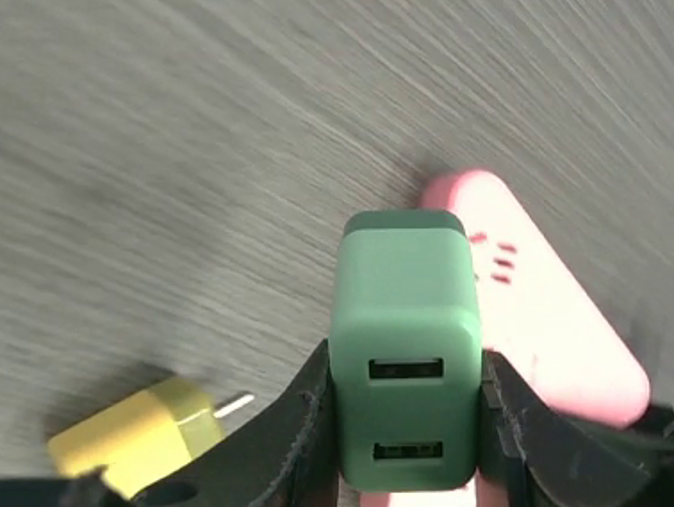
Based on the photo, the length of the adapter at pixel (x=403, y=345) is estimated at 5.3cm.
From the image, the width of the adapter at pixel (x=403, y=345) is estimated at 2.5cm.
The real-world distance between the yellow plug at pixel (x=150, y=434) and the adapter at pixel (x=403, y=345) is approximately 11.9cm.
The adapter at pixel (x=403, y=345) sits 11.6cm from the camera.
